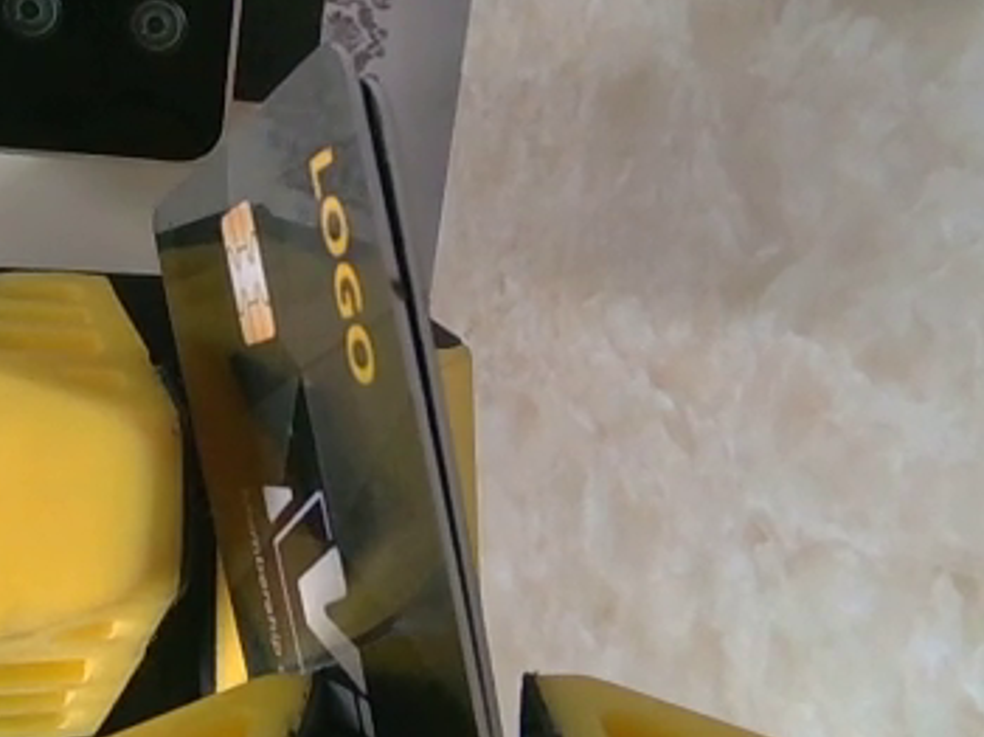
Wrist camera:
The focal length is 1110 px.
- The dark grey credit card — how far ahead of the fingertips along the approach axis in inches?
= 0.3
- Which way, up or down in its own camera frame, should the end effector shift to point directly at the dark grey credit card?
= up
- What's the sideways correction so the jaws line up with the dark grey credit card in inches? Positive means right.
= -0.4
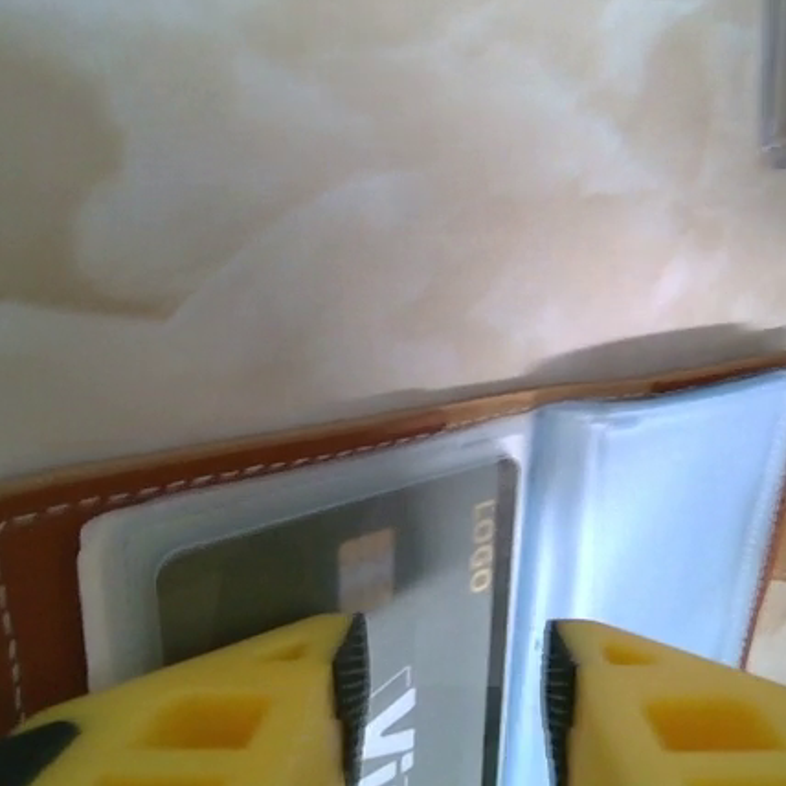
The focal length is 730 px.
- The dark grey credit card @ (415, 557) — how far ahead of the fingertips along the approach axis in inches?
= 0.5
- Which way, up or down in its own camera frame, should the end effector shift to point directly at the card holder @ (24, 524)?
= up
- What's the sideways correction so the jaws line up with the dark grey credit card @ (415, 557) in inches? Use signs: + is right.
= -0.2
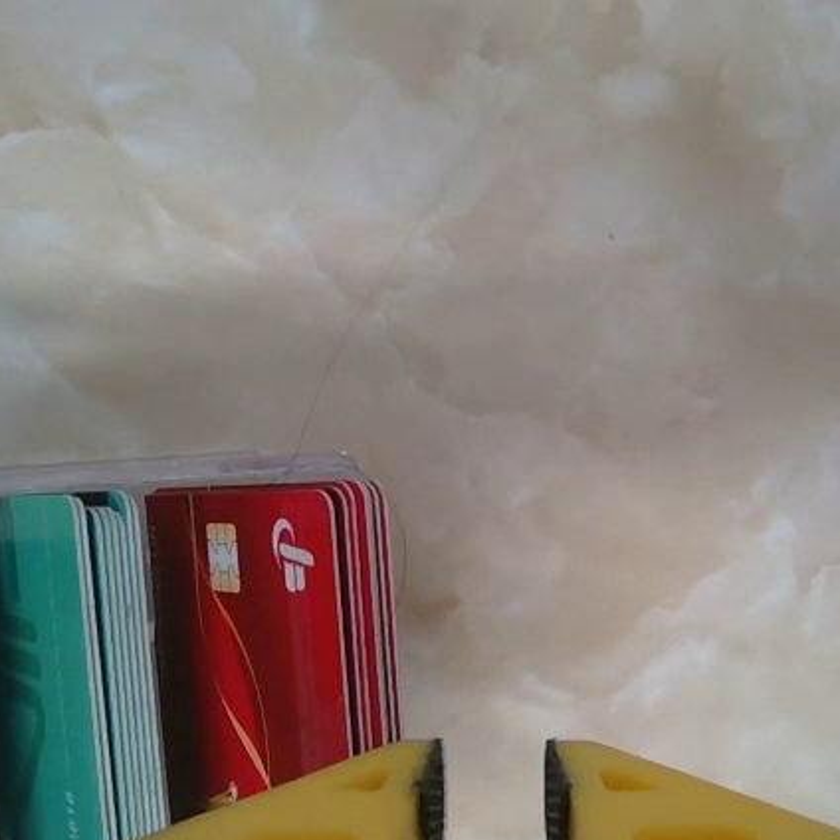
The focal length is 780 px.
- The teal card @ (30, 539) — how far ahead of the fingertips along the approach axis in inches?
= 1.3
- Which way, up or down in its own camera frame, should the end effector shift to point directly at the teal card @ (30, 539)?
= up
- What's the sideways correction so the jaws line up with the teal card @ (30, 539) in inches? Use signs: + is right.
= -2.7
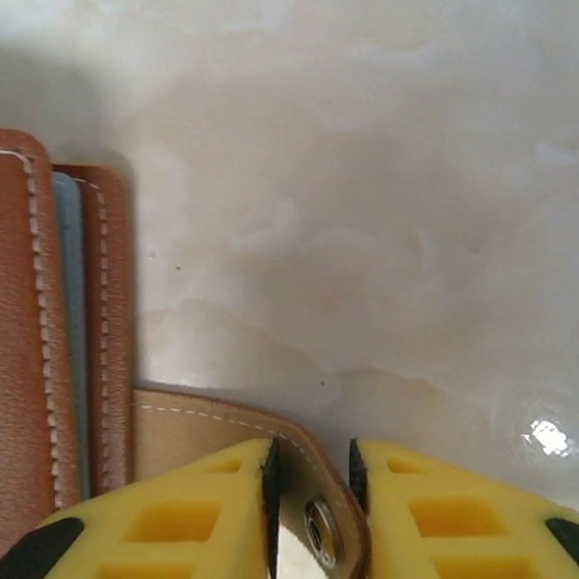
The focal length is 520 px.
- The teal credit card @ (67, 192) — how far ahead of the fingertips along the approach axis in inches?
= 0.5
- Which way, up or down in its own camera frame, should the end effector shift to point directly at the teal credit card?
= up
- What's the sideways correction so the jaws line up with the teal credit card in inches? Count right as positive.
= -1.6
